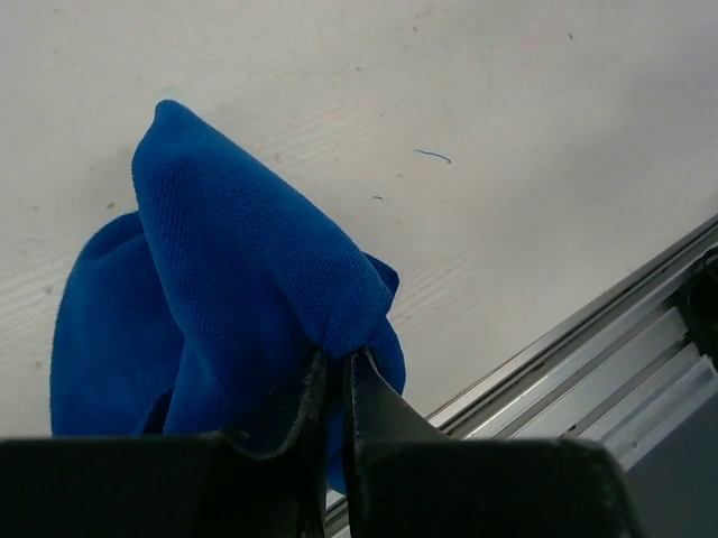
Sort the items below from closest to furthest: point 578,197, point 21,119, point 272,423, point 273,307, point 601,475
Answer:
1. point 601,475
2. point 272,423
3. point 273,307
4. point 21,119
5. point 578,197

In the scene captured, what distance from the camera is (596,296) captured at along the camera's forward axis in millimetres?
290

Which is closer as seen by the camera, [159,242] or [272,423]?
[272,423]

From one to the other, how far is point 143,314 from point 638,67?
0.351 m

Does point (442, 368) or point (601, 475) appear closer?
point (601, 475)

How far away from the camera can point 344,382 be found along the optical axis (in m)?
0.102

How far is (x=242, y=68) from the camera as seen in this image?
0.781 feet

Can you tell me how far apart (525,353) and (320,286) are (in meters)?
0.189

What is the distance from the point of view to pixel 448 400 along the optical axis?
0.261 meters

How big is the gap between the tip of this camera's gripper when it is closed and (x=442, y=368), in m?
0.129

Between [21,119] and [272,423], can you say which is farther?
[21,119]

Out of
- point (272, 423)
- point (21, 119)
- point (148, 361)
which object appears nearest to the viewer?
point (272, 423)

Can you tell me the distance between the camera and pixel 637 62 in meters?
0.306

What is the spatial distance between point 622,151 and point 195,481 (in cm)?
34.3

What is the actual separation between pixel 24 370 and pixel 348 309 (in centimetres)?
18.0

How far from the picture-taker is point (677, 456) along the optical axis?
302 millimetres

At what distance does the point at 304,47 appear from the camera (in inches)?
9.73

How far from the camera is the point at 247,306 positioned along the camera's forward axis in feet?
0.454

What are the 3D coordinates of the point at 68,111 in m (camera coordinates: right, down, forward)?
(-0.149, -0.081, 0.216)

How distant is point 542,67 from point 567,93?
24 millimetres

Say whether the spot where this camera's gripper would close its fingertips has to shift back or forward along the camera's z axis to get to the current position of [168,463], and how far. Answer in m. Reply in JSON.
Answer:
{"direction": "back", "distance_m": 0.116}

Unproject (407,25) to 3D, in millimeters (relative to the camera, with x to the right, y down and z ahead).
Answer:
(25, -150, 263)

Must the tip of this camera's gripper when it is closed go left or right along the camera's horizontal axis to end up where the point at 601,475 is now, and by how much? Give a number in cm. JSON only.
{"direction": "right", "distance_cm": 2.6}

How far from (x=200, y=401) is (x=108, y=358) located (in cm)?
5.6

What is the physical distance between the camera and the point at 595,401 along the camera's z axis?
285mm

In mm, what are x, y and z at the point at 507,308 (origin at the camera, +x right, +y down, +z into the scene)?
(88, 23, 273)

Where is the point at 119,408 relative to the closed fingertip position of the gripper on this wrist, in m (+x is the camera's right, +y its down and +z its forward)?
(-0.082, 0.025, 0.010)
